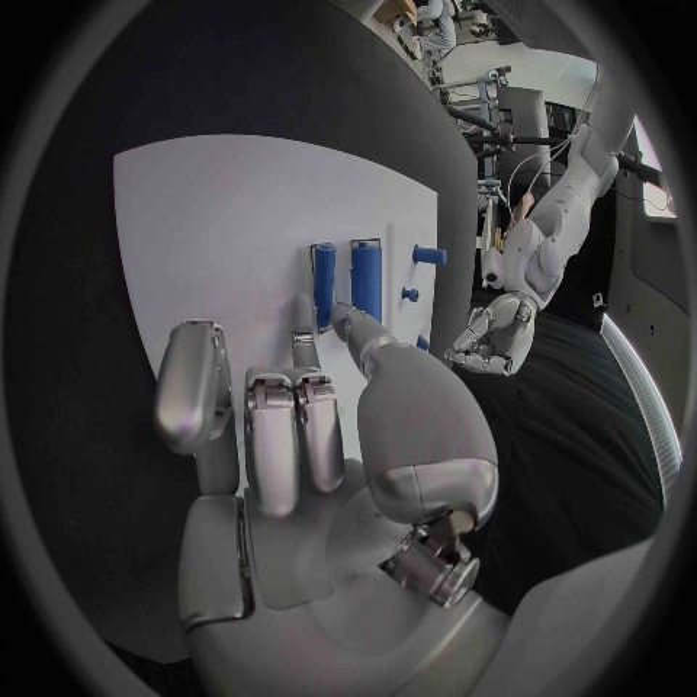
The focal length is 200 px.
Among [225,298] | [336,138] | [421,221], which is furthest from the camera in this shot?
[421,221]

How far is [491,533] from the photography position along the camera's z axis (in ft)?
1.417

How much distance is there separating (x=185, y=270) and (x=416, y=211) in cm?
26.6

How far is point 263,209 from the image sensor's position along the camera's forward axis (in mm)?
110

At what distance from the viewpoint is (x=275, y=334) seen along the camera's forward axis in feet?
0.455

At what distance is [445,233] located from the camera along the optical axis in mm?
334

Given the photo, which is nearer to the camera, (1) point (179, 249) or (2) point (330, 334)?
(1) point (179, 249)

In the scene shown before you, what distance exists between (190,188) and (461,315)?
0.641 m

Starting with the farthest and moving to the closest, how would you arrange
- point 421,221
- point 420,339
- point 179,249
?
point 420,339 > point 421,221 > point 179,249

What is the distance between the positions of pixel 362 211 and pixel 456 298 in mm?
409

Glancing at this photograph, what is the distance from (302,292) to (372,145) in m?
0.149

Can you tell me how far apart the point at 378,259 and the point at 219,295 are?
0.119m

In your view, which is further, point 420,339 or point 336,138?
point 420,339

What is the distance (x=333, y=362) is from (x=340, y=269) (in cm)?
7.0

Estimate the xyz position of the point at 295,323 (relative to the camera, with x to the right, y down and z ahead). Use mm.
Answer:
(-38, -16, 149)

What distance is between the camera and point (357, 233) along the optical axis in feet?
0.563

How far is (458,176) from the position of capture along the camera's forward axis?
0.347 meters

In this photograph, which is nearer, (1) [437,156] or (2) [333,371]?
(2) [333,371]

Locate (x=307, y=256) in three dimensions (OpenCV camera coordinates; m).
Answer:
(-0.029, -0.057, 0.142)

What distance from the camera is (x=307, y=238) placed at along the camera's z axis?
0.138 meters

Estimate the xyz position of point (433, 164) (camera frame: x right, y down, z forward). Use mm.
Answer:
(151, -250, 256)

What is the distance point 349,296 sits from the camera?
7.11 inches

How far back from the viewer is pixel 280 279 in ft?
0.434
